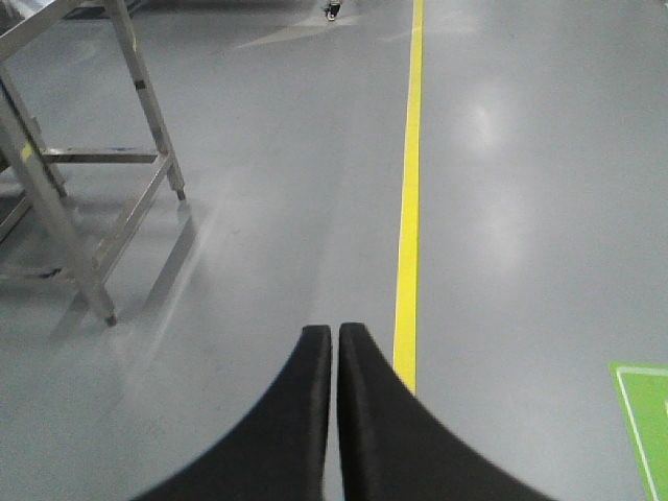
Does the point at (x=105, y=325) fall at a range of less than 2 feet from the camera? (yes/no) no
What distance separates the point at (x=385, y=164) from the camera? Depth: 6 feet.
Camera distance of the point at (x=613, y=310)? Its depth is about 4 feet.
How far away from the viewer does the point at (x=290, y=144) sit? Estimated at 7 feet.
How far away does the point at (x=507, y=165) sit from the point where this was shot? That's 6 feet.
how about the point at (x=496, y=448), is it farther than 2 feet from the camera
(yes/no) yes
